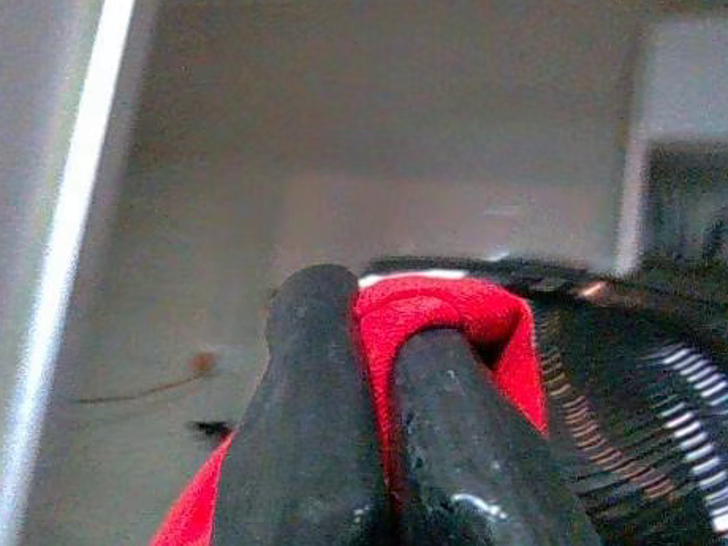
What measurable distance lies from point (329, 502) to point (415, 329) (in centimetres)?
2.7

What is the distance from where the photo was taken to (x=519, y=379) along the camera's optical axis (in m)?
0.081

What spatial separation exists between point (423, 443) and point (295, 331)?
22 mm

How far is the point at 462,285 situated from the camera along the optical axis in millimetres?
85

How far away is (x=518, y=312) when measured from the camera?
8.8cm

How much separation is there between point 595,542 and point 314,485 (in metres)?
0.026

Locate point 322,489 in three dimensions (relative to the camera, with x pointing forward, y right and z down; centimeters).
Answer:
(5.6, -0.4, 1.9)

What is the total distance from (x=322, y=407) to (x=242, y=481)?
0.010m

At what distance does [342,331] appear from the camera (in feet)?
0.248

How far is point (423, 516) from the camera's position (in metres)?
0.060

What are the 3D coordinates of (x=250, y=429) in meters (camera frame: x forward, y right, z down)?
(0.064, -0.012, 0.016)

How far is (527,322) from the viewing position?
0.088 meters

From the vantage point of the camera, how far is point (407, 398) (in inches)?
2.64

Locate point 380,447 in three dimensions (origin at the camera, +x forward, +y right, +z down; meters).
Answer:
(0.064, 0.002, 0.017)

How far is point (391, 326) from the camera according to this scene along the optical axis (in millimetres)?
78

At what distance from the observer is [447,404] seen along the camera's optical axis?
0.065 metres
